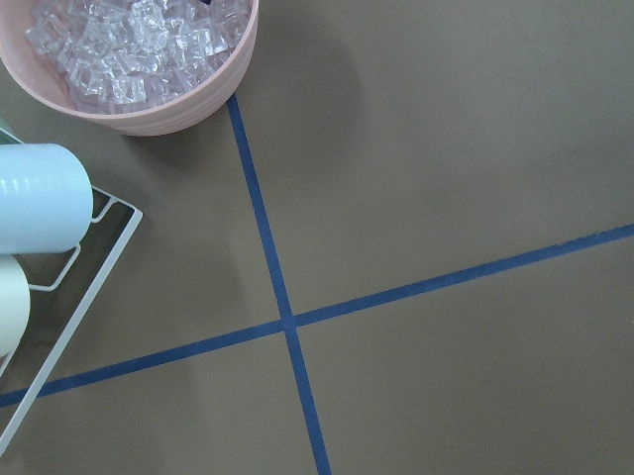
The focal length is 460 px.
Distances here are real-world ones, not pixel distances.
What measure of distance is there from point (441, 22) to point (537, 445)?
0.370m

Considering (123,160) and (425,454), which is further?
(123,160)

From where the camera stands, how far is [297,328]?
0.382 m

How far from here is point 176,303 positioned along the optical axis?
1.270 ft

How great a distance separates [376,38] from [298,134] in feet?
0.373

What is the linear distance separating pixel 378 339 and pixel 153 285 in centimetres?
19.5

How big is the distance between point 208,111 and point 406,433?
0.300 metres

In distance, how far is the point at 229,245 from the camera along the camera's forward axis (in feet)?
1.288

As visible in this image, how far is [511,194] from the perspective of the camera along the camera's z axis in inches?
15.50

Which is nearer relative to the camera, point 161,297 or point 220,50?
point 220,50

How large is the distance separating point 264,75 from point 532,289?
296 millimetres

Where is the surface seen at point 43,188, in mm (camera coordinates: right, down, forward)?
(-156, -29, 261)

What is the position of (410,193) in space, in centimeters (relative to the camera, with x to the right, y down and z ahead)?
(8.0, -4.0, 39.6)

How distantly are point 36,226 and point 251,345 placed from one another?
18.6 centimetres

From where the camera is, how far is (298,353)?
0.380 meters

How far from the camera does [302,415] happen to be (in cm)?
37.4

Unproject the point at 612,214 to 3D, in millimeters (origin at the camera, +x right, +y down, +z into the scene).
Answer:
(250, -22, 390)

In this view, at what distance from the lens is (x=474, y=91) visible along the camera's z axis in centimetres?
40.6

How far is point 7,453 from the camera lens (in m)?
0.374

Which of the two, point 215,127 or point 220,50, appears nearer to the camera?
point 220,50

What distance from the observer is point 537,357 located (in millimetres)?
376
